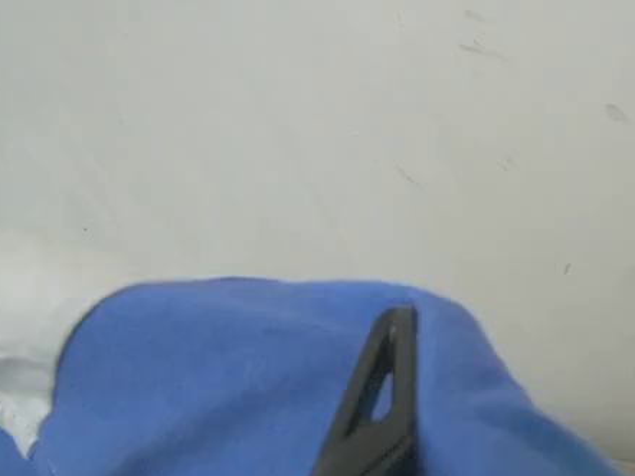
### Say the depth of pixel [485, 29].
477 mm.

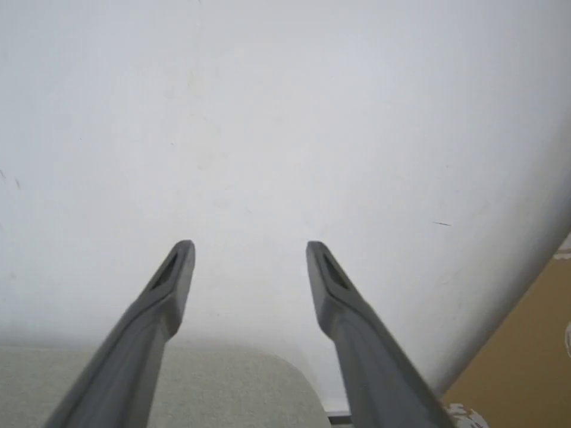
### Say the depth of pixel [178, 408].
334 mm.

